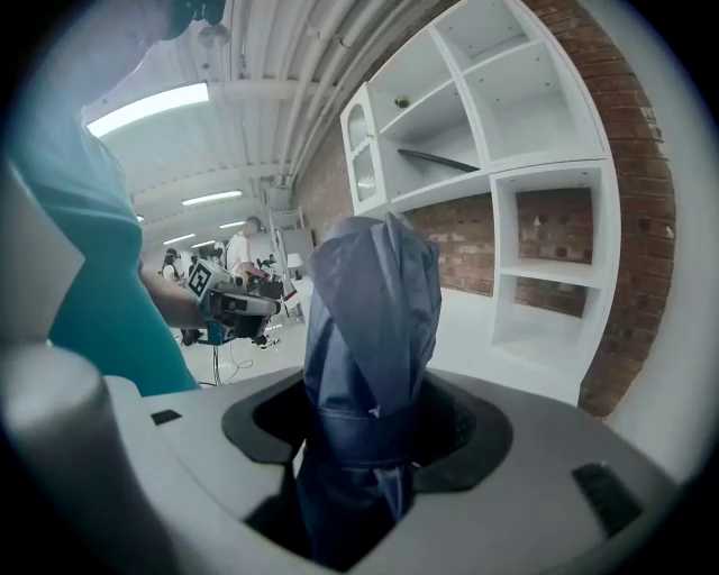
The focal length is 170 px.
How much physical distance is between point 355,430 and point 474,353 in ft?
1.713

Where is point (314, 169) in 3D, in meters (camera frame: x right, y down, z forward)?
(-0.745, -1.752, 2.170)

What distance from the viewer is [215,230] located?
12.536 ft

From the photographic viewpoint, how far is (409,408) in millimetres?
81

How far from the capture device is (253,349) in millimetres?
1973

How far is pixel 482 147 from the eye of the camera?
305 millimetres

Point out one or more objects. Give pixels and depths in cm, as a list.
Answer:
- umbrella (372, 316): 8.1 cm

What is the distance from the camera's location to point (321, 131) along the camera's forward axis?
5.216 feet

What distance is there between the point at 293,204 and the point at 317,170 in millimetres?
2146

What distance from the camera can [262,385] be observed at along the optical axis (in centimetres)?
7.0

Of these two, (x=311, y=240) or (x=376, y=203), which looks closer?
(x=376, y=203)

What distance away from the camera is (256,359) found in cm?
176.1

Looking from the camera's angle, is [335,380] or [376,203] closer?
[335,380]

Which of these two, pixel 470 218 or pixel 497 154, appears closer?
pixel 497 154

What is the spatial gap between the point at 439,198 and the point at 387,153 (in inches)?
11.81

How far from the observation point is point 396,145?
2.075 ft

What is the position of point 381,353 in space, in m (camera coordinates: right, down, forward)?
(0.008, 0.032, 0.078)

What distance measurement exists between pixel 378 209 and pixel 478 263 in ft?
1.754
